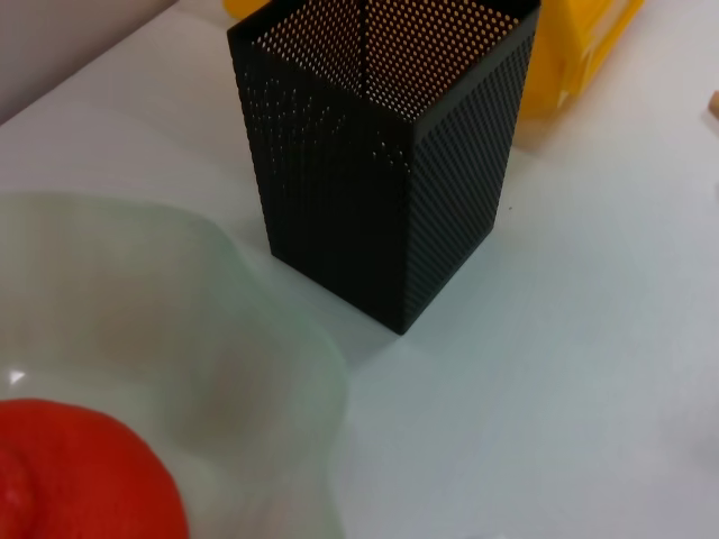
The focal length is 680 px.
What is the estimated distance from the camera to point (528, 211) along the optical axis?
0.311 meters

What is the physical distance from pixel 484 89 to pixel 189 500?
0.547 ft

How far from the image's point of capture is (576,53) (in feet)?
0.919

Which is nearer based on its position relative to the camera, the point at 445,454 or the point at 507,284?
the point at 445,454

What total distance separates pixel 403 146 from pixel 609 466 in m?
0.136

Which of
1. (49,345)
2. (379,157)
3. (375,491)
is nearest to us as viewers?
(379,157)

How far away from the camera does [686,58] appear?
373 mm

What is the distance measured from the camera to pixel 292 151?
23.1 centimetres

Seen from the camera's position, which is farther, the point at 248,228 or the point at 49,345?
the point at 248,228

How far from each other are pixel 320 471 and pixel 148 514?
0.059 metres

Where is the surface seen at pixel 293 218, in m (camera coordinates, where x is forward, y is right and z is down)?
(0.262, -0.022, -0.021)

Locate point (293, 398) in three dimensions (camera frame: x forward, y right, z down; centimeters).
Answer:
(22.8, -1.9, 4.2)

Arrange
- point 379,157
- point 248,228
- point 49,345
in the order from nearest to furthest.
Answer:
point 379,157 < point 49,345 < point 248,228

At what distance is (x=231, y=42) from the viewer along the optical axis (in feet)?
0.697

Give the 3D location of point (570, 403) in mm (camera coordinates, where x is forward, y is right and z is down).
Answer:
(254, 81, 49)

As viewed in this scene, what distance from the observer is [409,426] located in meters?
0.251

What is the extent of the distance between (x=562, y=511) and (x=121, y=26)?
0.343 m

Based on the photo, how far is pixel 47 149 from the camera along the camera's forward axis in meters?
0.343

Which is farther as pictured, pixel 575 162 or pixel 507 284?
pixel 575 162

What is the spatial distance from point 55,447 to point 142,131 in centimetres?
20.2

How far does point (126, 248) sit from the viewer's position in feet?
0.815

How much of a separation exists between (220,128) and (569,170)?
0.173 m

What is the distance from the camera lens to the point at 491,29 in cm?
23.4
